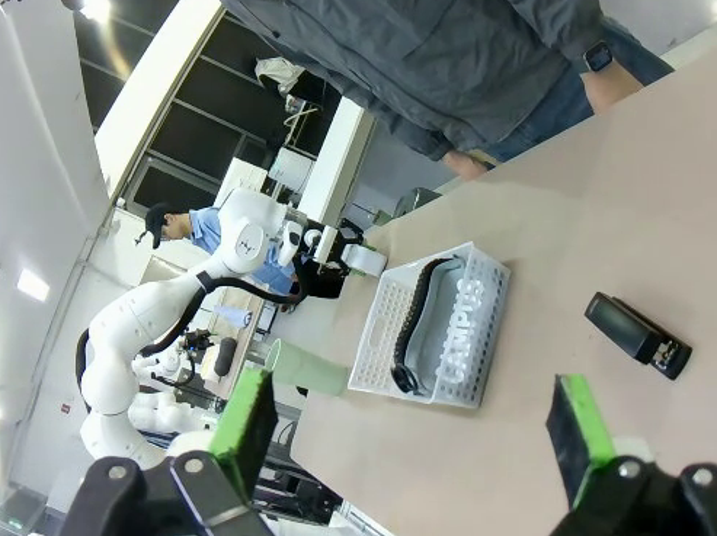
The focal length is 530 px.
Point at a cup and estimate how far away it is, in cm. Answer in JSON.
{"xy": [297, 366], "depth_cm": 99.5}
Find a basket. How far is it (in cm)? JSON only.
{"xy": [464, 342], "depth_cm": 65.0}
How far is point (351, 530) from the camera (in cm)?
99.8
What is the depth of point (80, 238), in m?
4.414
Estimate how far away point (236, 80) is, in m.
5.374
